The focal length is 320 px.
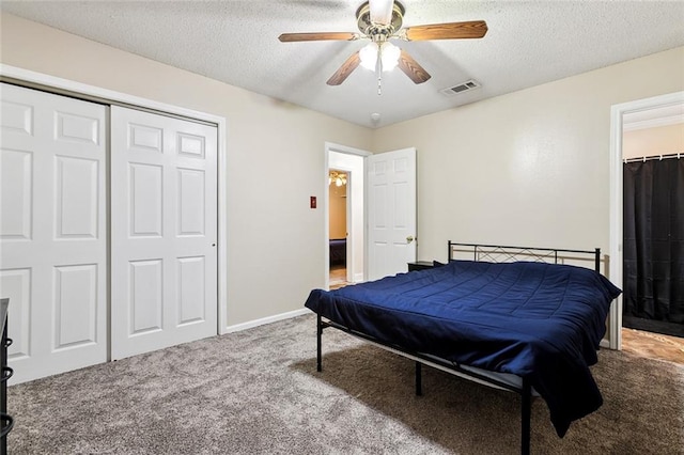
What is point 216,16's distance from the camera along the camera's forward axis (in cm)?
221

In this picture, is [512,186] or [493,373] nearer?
[493,373]

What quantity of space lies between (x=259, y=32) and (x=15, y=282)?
8.11 ft

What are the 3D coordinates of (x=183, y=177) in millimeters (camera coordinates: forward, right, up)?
(2994, -1481, 464)

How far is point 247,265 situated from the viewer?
344 centimetres

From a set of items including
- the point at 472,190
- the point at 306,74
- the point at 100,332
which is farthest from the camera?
the point at 472,190

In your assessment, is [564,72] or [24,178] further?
[564,72]

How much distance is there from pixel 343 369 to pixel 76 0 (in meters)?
3.11

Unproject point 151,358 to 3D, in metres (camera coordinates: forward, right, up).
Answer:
(2.66, -1.58, -1.09)

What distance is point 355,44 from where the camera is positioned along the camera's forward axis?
8.33 feet

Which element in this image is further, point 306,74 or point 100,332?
point 306,74

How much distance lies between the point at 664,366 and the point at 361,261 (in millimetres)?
4195

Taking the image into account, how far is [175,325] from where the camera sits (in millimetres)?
2955

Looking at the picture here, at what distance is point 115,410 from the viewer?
6.32ft

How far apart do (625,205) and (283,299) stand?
13.9 feet

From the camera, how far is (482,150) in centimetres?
366

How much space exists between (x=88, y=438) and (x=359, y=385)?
5.08 ft

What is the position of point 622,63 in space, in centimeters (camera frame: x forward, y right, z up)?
(281, 246, 144)

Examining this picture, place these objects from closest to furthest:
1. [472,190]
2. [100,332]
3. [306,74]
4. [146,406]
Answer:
[146,406], [100,332], [306,74], [472,190]

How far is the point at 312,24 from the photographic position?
227cm

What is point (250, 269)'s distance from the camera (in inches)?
137

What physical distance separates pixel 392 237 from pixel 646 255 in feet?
9.59

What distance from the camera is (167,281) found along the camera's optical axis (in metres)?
2.91
